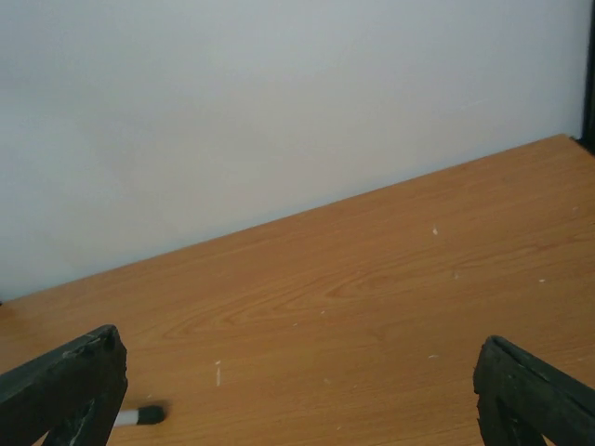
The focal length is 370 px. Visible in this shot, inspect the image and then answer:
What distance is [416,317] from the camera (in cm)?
37.3

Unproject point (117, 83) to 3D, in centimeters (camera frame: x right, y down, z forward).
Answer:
(-24.9, -19.2, 50.0)

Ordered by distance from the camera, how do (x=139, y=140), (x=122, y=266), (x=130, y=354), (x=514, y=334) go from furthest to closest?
(x=122, y=266)
(x=139, y=140)
(x=130, y=354)
(x=514, y=334)

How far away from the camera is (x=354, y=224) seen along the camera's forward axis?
0.53 metres

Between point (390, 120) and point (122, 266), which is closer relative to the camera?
point (390, 120)

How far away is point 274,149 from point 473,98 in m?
0.28

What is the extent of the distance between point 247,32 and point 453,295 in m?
0.39

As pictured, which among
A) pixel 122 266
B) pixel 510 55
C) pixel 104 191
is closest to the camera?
pixel 510 55

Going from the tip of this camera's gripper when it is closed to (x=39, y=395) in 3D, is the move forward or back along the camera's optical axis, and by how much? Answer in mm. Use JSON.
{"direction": "back", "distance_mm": 30}

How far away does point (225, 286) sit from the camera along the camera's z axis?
53.4 cm

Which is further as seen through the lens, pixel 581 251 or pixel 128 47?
pixel 128 47

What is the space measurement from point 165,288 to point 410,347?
40.4 centimetres

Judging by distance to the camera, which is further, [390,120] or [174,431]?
[390,120]

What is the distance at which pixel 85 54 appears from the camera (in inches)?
18.82

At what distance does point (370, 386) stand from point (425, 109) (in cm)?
36.6

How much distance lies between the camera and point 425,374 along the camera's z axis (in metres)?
0.32

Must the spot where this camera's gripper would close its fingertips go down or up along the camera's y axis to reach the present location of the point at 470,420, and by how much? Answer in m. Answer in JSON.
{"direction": "down", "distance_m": 0.125}

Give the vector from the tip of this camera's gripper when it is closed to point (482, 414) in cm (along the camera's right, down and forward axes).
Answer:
(4.6, 1.7, -0.4)

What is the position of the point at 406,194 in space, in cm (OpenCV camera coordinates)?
(16.1, -3.9, 53.4)

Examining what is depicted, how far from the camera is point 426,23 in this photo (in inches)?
17.18

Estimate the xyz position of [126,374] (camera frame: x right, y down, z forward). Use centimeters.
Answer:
(-22.2, 20.1, 47.0)

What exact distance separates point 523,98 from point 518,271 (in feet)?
0.85

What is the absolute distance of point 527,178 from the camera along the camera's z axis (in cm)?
46.3

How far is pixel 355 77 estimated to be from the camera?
1.573 feet

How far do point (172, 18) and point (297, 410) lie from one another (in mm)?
471

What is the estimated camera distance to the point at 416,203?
511 mm

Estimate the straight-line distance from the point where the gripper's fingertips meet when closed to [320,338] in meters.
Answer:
0.32
